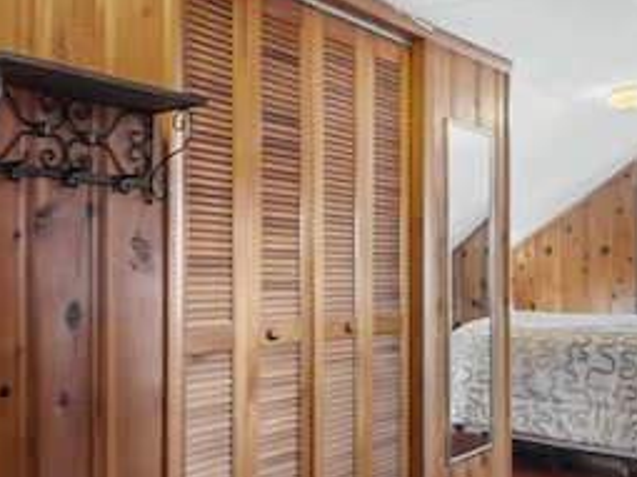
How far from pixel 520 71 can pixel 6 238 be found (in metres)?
2.98

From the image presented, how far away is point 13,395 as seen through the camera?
5.16 ft

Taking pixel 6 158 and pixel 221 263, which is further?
pixel 221 263

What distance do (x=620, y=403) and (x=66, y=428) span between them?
304 centimetres

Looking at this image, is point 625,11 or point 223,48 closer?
point 223,48

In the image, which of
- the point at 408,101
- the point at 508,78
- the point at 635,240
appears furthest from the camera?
the point at 635,240

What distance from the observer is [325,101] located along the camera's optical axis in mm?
2547

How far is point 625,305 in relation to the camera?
20.2 ft

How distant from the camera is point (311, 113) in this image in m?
2.46

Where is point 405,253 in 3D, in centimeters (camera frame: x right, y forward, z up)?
(34, 293, -6)

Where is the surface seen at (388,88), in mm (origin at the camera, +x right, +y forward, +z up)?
(265, 2862, 575)

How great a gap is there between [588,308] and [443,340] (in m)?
3.83

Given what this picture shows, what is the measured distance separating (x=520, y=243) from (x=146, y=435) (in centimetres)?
558

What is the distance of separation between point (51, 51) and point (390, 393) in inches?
70.4

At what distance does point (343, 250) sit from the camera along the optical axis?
2611 mm

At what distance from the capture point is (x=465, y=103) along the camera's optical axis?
3221 mm

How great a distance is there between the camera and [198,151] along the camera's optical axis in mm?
2076

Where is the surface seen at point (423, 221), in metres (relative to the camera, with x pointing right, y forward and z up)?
(0.41, 2.93, 0.07)

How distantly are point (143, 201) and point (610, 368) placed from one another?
291 centimetres

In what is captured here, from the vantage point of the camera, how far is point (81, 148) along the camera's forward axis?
173 cm

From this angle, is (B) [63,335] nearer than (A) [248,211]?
Yes

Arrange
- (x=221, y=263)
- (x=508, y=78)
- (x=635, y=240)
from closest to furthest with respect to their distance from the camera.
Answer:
(x=221, y=263) → (x=508, y=78) → (x=635, y=240)

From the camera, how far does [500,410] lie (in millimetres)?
3433
